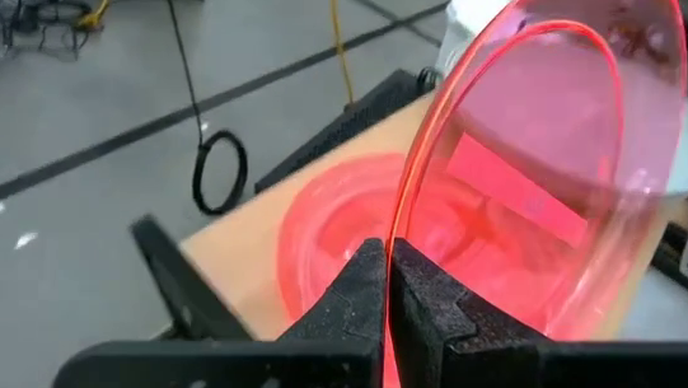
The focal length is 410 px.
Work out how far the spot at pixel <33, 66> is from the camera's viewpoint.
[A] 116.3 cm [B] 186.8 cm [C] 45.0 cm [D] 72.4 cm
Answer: [B]
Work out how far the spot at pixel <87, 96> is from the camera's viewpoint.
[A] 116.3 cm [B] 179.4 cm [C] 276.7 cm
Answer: [B]
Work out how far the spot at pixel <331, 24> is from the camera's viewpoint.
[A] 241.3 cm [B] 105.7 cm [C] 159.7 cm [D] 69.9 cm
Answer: [A]
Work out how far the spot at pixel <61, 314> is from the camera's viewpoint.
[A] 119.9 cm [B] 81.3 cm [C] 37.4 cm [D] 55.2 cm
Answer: [A]
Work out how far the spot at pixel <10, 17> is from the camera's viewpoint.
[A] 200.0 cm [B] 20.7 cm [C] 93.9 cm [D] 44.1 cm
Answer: [A]
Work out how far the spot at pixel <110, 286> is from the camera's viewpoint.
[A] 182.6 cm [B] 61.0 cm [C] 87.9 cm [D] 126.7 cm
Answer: [D]
